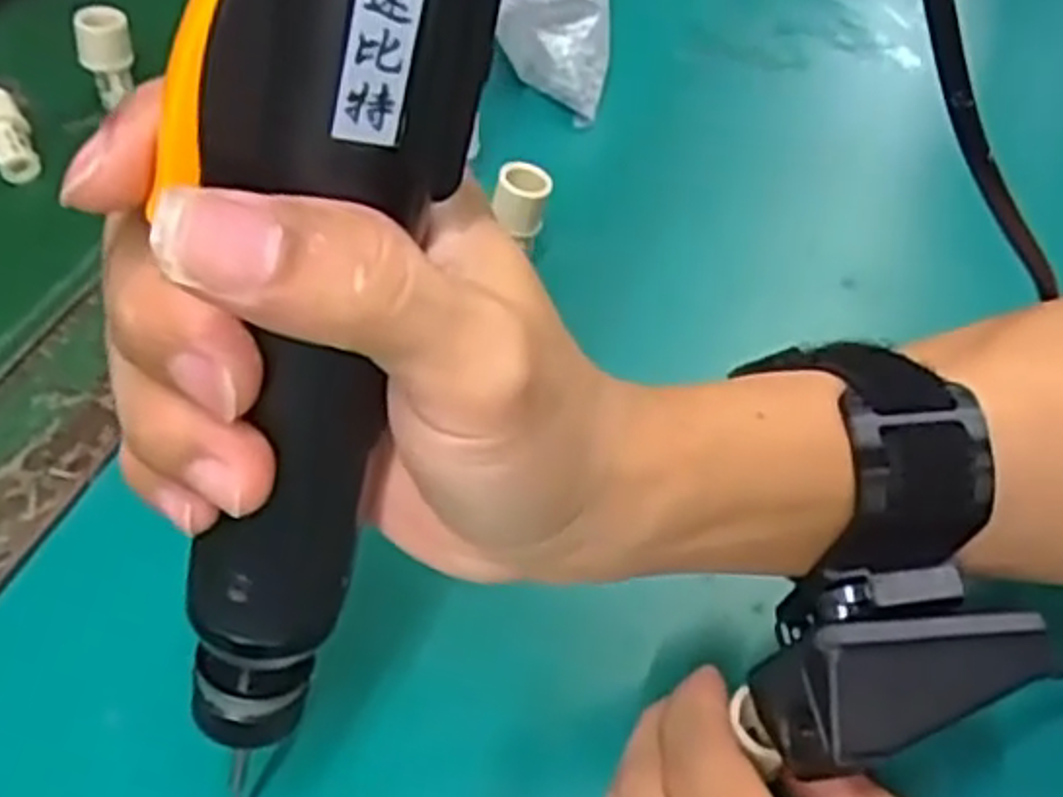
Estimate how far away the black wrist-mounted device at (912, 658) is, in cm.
26.2
